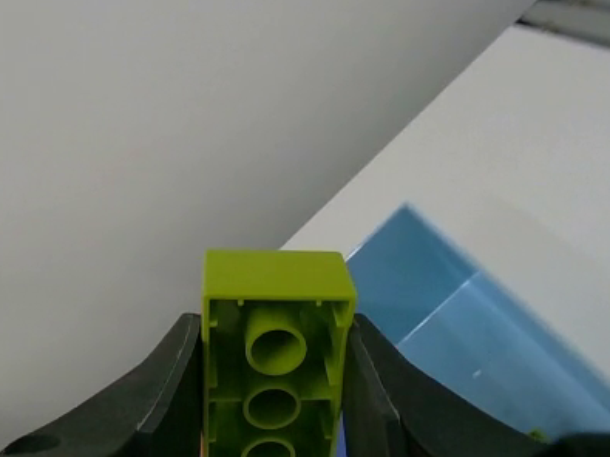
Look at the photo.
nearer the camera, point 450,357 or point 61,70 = point 450,357
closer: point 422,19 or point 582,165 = point 582,165
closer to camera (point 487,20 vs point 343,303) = point 343,303
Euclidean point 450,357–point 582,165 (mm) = 135
